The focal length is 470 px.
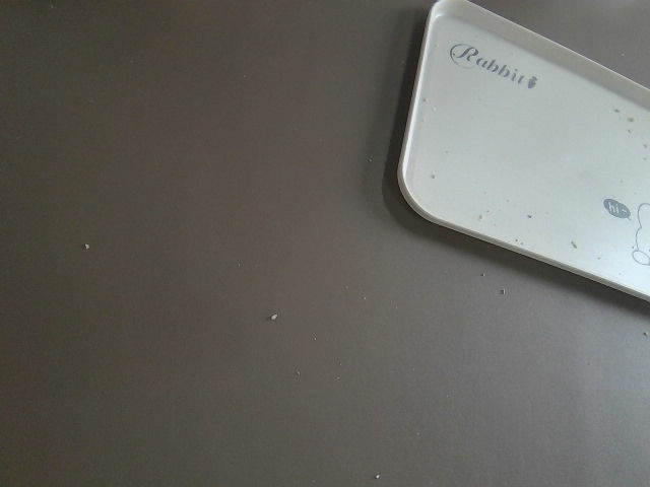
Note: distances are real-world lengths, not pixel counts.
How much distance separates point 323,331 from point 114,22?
9.73 inches

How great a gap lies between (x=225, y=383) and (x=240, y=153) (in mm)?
145

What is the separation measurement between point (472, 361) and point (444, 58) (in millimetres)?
248

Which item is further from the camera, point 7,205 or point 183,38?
point 183,38

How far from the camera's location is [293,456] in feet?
0.85

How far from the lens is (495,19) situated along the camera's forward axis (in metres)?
0.42

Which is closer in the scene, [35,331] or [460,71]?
[35,331]

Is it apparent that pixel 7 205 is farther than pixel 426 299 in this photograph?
No

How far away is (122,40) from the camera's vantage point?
31.3 centimetres

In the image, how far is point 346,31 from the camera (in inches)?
14.76

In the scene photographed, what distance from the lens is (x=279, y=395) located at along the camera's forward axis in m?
0.27

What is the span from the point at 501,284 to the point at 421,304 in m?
0.07

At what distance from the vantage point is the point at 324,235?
1.016 ft

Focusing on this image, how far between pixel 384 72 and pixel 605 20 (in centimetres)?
29.1

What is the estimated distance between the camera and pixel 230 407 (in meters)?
0.26

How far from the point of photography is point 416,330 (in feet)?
1.01

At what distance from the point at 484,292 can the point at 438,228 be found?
0.182ft

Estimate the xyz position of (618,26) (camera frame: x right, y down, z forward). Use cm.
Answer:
(30.7, -23.1, 49.3)

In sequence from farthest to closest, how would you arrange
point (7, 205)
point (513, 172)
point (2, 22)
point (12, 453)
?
point (513, 172), point (2, 22), point (7, 205), point (12, 453)

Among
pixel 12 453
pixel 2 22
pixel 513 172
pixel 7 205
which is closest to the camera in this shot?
pixel 12 453

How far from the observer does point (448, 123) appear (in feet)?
1.22

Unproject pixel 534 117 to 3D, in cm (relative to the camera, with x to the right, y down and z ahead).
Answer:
(18.0, -11.1, 40.6)

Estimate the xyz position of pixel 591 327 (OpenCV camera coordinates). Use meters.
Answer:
(0.198, 0.060, 0.351)
